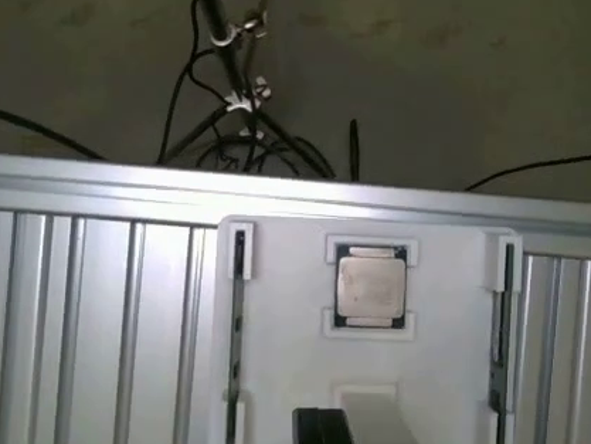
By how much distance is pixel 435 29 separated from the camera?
1247 millimetres

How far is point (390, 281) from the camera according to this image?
1.150 feet

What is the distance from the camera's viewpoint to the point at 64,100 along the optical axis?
120.3 cm

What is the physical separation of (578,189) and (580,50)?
315mm

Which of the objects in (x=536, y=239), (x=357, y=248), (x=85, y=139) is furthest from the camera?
(x=85, y=139)

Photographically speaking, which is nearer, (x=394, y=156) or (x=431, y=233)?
(x=431, y=233)

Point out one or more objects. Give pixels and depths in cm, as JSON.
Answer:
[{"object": "thin dark ram stick", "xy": [240, 298], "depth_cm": 35.5}]

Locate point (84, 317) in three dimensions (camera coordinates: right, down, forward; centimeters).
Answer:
(-14.0, 6.3, 36.7)

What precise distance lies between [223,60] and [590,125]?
98.1 centimetres

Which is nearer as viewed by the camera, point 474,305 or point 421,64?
point 474,305

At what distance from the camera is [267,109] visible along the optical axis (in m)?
1.218

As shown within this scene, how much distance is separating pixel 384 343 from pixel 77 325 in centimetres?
20.3

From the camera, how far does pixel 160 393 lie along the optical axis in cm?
36.8

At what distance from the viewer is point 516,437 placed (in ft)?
1.234

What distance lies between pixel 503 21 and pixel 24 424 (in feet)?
4.091

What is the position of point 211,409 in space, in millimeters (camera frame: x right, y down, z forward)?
(-54, 122, 362)

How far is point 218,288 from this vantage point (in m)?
0.362

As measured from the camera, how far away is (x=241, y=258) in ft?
1.124
